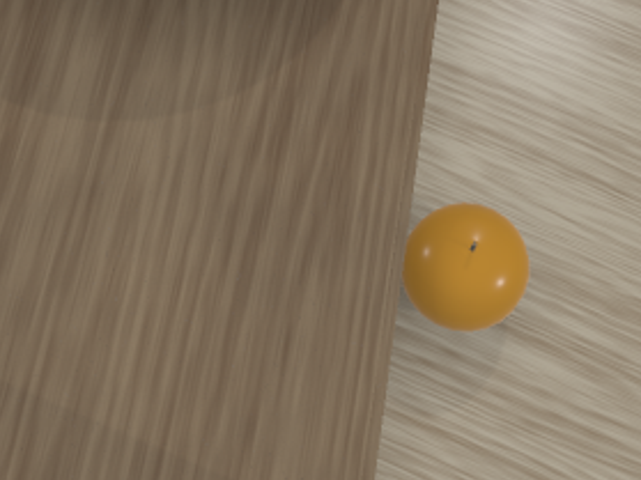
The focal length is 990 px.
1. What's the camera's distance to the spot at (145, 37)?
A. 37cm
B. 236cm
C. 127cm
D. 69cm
A
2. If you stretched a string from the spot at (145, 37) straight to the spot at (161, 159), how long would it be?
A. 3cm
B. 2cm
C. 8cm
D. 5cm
D
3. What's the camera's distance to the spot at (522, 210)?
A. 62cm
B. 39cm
A
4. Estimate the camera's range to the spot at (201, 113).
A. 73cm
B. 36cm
B
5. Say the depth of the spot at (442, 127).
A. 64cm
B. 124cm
A
